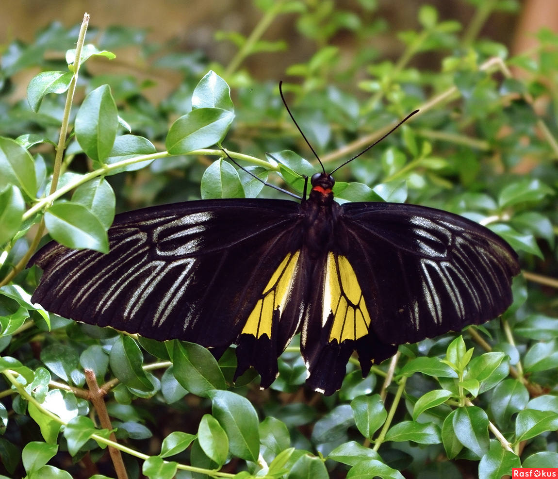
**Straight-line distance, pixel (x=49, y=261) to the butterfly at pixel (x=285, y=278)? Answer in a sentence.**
The distance separating pixel (x=49, y=261) and the butterfly at pixel (x=285, y=278) is roughly 71 mm.

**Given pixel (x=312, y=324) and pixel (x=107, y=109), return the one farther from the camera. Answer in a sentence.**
Comparing how far pixel (x=312, y=324) and pixel (x=107, y=109) are from the camera, the farther is pixel (x=312, y=324).

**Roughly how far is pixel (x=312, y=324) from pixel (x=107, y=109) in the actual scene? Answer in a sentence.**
Pixel (x=312, y=324) and pixel (x=107, y=109) sit about 88 mm from each other.

